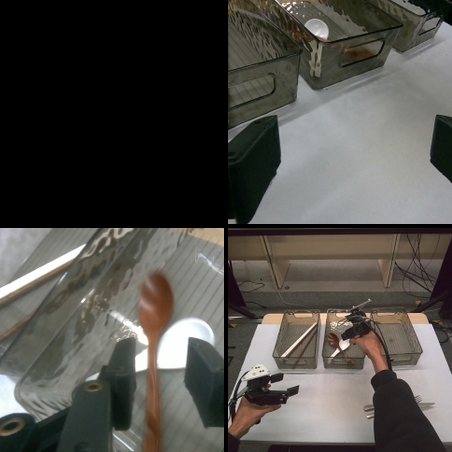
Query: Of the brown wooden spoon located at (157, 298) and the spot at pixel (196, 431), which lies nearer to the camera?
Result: It's the spot at pixel (196, 431).
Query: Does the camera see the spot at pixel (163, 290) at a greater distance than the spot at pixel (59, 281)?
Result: yes
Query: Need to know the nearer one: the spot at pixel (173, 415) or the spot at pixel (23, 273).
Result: Going with the spot at pixel (173, 415).
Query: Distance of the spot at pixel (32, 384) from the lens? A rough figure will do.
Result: Approximately 0.17 m.
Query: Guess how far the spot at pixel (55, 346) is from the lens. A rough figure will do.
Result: Roughly 0.17 m.
